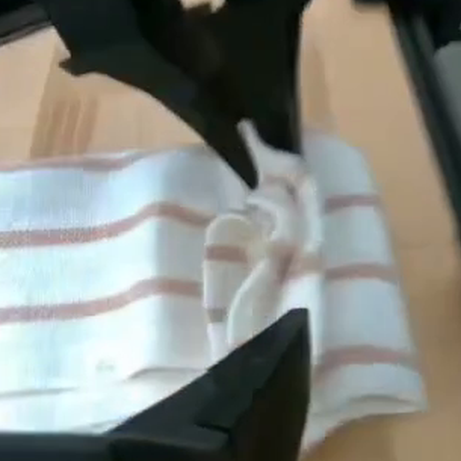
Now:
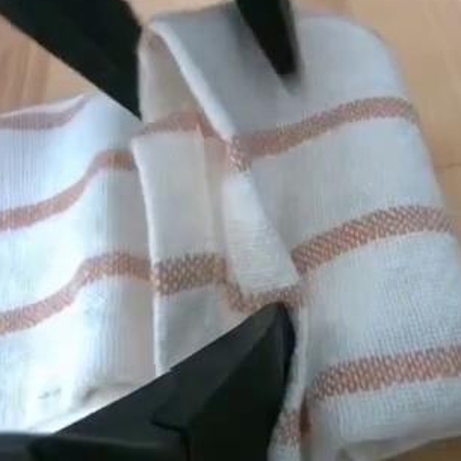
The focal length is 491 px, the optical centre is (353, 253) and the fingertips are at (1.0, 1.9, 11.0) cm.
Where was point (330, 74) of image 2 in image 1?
[328, 176]
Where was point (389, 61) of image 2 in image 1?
[367, 171]
